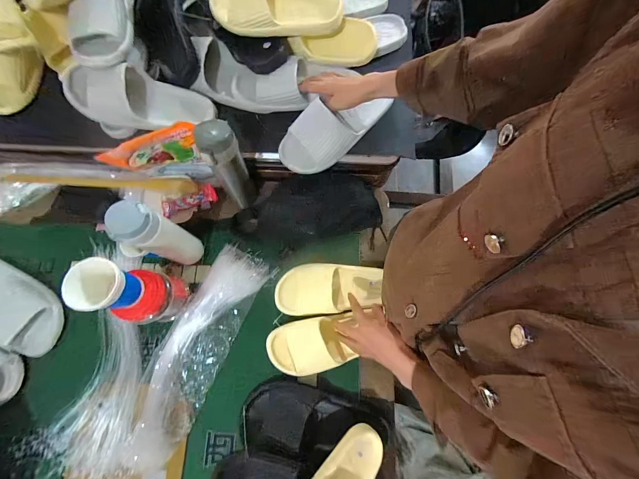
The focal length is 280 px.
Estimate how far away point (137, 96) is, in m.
0.507
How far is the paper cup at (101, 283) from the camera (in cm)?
43.0
